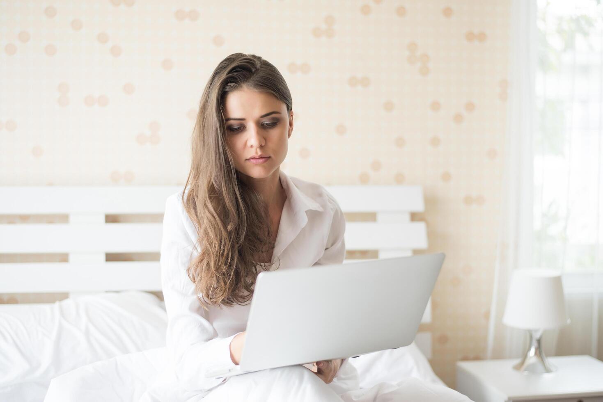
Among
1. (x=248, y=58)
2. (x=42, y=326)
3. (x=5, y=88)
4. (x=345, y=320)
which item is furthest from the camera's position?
(x=5, y=88)

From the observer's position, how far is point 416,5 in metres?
2.21

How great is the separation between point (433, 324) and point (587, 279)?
2.12ft

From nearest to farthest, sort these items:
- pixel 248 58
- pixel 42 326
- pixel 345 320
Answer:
pixel 345 320
pixel 248 58
pixel 42 326

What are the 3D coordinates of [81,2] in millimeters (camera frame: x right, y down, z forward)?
(-850, -770, 2059)

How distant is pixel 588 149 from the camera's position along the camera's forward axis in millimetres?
2127

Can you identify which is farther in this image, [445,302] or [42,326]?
[445,302]

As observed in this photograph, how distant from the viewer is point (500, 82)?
227cm

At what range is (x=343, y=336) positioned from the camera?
0.85 m

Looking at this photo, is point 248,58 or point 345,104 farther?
point 345,104

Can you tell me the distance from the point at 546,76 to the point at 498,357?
3.92ft

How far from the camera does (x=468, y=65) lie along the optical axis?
2244 millimetres

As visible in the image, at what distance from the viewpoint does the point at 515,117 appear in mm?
2152

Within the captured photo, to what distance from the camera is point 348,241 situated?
2.10 meters

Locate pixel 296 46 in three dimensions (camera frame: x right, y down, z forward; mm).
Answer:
(-18, -630, 2162)

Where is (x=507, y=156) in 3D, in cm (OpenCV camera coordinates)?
(85, -18, 218)

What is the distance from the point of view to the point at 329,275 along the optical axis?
787 mm

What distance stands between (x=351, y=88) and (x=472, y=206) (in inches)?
28.4

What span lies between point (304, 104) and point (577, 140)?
1.10 m

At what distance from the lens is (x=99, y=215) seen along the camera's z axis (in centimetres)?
202

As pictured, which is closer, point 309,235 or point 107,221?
point 309,235

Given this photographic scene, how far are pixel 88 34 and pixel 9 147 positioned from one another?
53 centimetres

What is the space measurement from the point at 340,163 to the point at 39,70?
1.23 m
